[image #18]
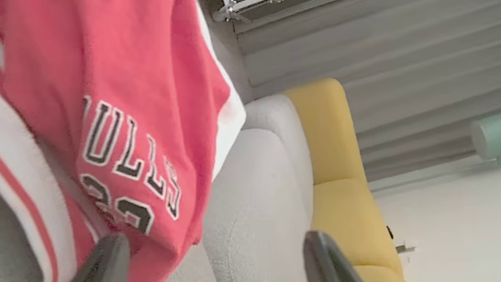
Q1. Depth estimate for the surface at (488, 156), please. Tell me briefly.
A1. Somewhere near 10.5 ft.

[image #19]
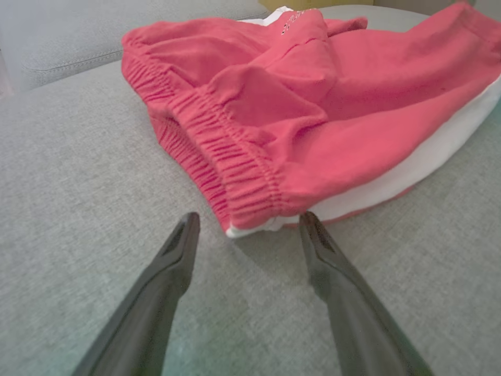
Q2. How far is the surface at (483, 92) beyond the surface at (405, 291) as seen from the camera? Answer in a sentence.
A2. I'd say 0.3 ft.

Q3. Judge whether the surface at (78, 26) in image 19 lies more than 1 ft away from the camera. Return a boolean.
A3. true

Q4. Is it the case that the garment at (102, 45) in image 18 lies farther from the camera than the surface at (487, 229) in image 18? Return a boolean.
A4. false

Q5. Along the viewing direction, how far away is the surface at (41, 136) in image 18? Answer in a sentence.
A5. The surface at (41, 136) in image 18 sits about 0.5 ft away.

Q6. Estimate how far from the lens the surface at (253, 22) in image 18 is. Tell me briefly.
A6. Maybe 12.0 ft.

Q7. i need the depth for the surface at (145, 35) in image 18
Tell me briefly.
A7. Roughly 0.6 ft from the viewpoint.

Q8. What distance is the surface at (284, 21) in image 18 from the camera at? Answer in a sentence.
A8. That's 11.9 ft.

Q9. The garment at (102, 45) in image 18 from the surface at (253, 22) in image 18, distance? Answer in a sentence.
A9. I get 11.8 ft.

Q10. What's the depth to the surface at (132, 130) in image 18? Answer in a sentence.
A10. The depth is 0.5 ft.

